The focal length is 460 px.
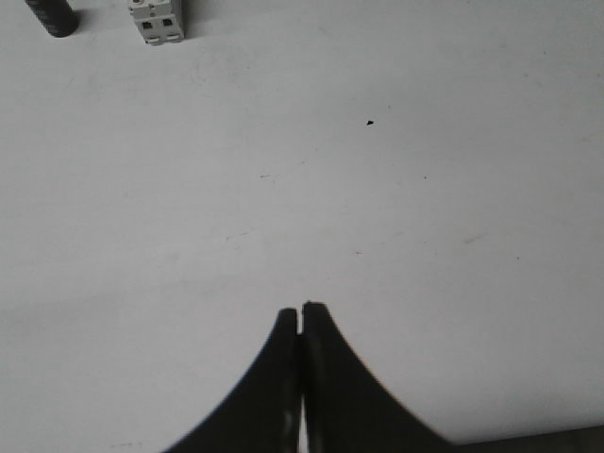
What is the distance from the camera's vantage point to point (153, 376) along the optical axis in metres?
0.309

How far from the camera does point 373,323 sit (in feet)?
1.030

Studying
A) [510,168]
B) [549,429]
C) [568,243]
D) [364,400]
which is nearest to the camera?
[364,400]

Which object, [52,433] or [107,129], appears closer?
[52,433]

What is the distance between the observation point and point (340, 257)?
33.4 cm

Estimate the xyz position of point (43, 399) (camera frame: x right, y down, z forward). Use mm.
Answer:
(-167, 120, 306)

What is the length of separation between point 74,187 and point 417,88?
0.288 m

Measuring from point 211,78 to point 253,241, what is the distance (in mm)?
156

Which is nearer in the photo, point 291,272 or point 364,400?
point 364,400

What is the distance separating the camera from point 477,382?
29.5 cm

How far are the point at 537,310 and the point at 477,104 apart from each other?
16.7 cm

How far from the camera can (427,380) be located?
0.297 metres

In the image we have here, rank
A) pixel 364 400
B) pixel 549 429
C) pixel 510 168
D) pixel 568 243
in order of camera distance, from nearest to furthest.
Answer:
pixel 364 400 → pixel 549 429 → pixel 568 243 → pixel 510 168

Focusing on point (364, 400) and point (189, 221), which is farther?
point (189, 221)

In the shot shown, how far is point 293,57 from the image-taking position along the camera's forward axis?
408 millimetres

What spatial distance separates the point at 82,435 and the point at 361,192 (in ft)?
0.817

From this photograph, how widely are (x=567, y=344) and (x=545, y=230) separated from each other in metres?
0.079

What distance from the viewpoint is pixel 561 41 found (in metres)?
0.398

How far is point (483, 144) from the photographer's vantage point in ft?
1.192

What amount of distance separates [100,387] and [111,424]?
0.081 ft

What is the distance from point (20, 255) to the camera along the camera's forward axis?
13.72 inches

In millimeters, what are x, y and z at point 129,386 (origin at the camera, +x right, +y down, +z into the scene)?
(-111, 112, 307)

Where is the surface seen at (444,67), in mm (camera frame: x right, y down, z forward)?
(123, -125, 394)
